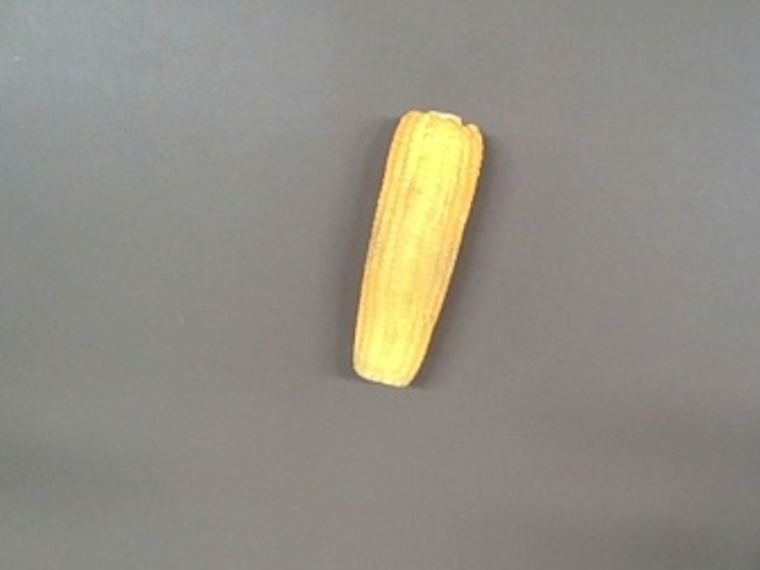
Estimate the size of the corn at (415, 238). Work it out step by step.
Real size ~ 15.2 cm
Endpoints: (380, 380), (446, 115)
Size in pixels = sqrt((446 - 380)**2 + (380 - 115)**2) = 273 px
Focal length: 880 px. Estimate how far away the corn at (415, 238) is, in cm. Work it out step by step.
Distance from the camera = focal length * real size / size in pixels = 880 * 15.2 / 273 = 49.0 cm
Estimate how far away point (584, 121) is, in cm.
50.6
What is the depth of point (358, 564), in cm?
56.4
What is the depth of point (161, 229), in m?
0.518
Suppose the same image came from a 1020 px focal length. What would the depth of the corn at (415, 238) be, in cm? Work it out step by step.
Distance from the camera = focal length * real size / size in pixels = 1020 * 15.2 / 273 = 56.8 cm
